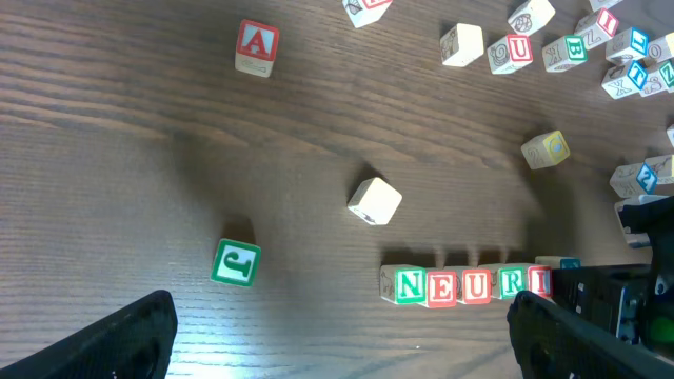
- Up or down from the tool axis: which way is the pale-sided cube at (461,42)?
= up
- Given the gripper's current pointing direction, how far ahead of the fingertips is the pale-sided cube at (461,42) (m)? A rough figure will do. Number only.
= 0.29
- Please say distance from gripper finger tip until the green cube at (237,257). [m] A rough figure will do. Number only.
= 0.17
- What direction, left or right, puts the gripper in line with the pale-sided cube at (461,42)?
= right
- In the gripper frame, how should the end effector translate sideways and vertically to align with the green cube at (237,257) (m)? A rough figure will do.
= 0.07 left / 0.08 down
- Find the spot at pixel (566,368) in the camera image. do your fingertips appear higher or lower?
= higher
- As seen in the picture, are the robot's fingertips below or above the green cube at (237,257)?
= below
